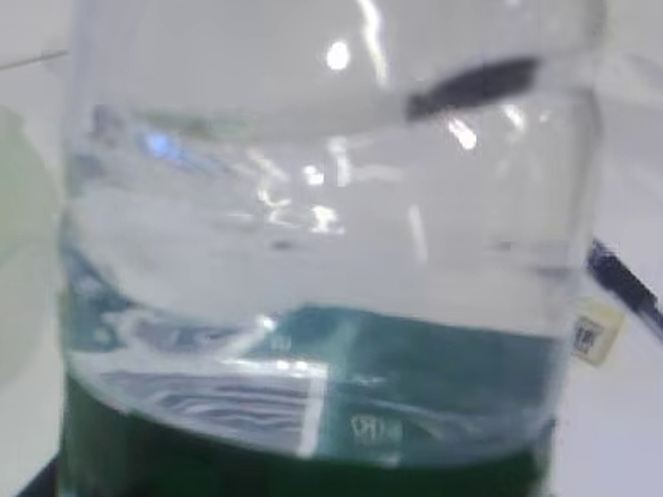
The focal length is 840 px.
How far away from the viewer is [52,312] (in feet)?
1.064

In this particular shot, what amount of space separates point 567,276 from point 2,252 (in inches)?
9.56

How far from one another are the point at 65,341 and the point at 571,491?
184 mm

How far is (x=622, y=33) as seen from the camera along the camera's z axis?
0.655 metres

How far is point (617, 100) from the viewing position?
557 mm

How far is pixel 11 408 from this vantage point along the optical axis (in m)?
0.283

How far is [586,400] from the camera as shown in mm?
330

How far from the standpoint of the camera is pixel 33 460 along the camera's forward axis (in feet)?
0.877

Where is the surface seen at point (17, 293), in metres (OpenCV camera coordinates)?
(-0.126, 0.018, 0.329)

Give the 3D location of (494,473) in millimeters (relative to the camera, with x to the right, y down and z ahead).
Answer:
(19, 27, 101)

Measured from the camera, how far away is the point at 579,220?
16.79 inches

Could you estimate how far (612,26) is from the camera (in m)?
0.666

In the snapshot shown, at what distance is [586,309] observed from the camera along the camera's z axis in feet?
1.123

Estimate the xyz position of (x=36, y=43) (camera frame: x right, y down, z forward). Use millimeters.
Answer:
(-183, -127, 516)

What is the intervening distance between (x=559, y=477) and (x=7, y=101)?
0.338 meters

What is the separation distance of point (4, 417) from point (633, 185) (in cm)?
34.4
